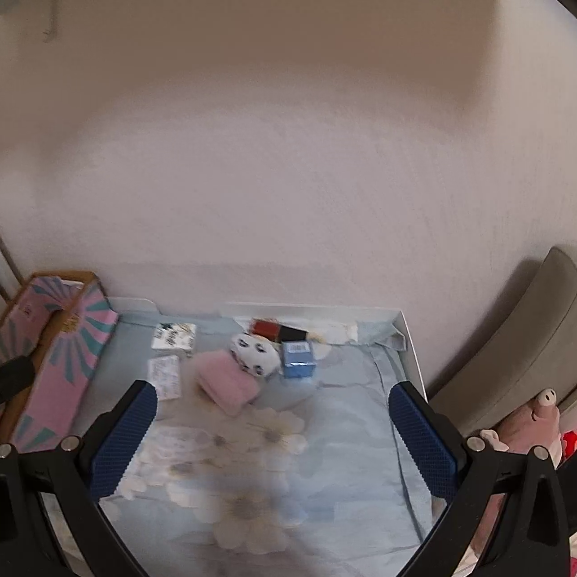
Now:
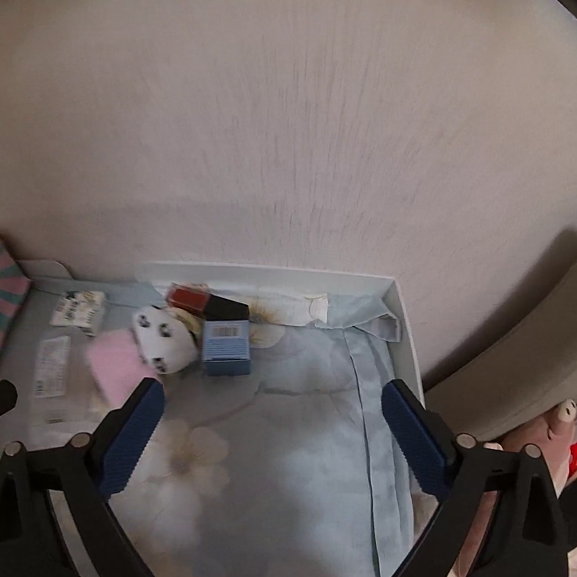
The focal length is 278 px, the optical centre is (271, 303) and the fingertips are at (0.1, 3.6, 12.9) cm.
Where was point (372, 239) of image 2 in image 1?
[383, 283]
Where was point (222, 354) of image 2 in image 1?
[298, 362]
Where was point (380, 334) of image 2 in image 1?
[393, 346]
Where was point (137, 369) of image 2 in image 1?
[239, 375]
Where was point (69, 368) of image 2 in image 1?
[181, 378]
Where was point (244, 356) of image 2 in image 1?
[312, 363]
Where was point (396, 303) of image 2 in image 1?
[402, 325]
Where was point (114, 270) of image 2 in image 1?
[200, 308]
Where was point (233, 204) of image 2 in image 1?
[289, 264]
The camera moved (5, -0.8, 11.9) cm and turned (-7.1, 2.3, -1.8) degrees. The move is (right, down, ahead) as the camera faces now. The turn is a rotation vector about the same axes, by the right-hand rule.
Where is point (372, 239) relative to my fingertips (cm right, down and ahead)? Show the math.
Same point in image 1: (383, 283)
Lens distortion: too large to triangulate
Depth ≈ 20.0 cm
Right of the camera ≈ 7.7 cm
Down from the camera ≈ -4.9 cm
Offset = (right, down, depth) − fingertips = (7.7, -4.9, 20.0) − (0.1, 3.6, 12.9) = (7.6, -8.5, 7.1) cm
Between the fingers? no
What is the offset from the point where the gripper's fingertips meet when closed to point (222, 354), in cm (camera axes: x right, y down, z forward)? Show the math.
Same point in image 1: (298, 362)
Lens distortion: small
Without the rotation = (298, 362) rotated by (7.1, -2.3, 1.8) degrees = (285, 327)
Parallax in x = 285 − 222 = 63 px
Pixels from centre = 285 − 271 = 14 px
Depth = (focal length × move right − pixels from centre × move ahead) ÷ parallax = (278 × 5 − 14 × 11.9) ÷ 63 = (1390 − 166.6) ÷ 63 = 1223.4 ÷ 63 = 19.4 cm
Right of the camera = (x − centre x) × depth ÷ focal length = (222 − 271) × 19.4 ÷ 278 = -3.4 cm
Down from the camera = (y − centre y) × depth ÷ focal length = (354 − 303) × 19.4 ÷ 278 = 3.6 cm
Offset = (right, down, depth) − fingertips = (-3.4, 3.6, 19.4) − (0.1, 3.6, 12.9) = (-3.5, 0.0, 6.5) cm
Between the fingers? no
